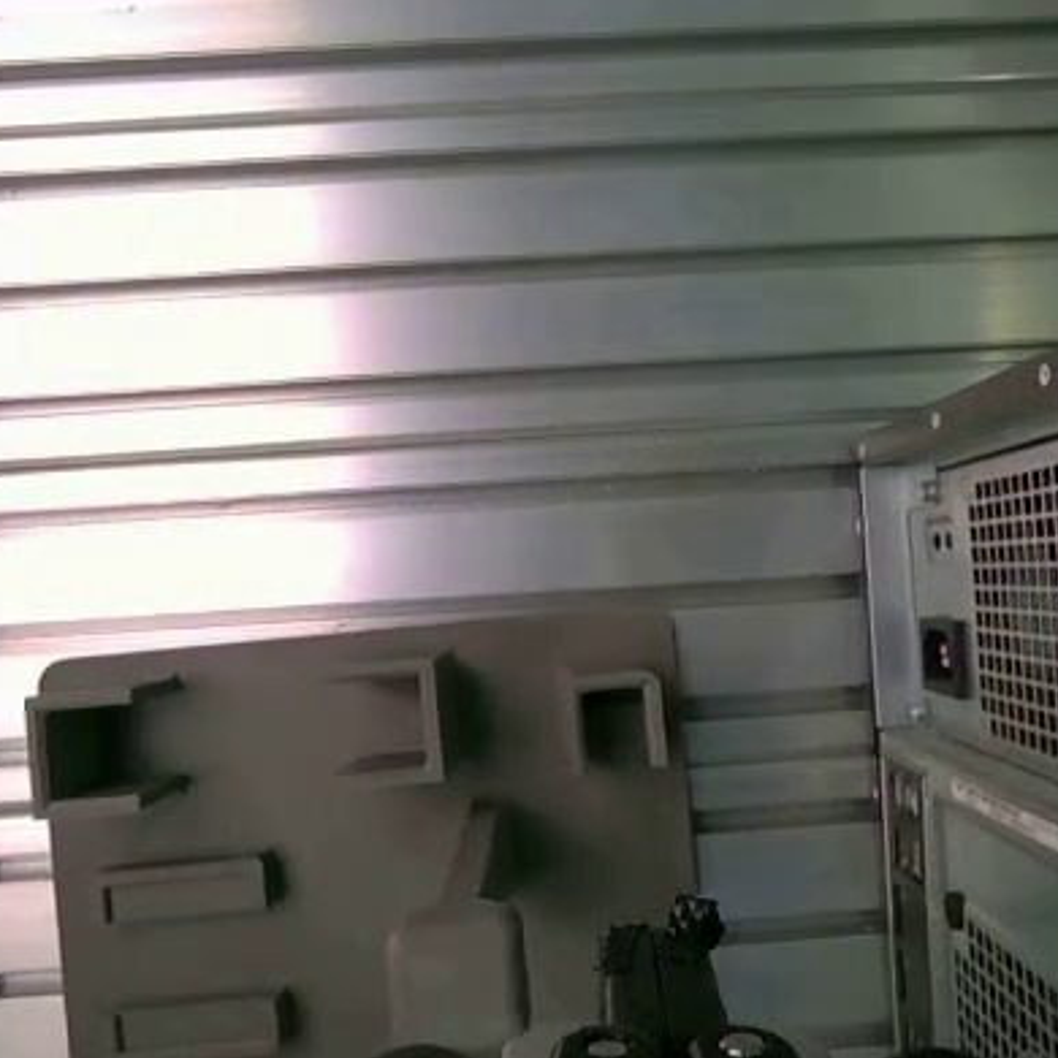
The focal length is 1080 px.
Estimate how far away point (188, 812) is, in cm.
36.4
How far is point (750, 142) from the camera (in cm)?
38.4
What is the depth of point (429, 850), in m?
0.366
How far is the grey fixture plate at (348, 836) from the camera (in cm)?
36.8
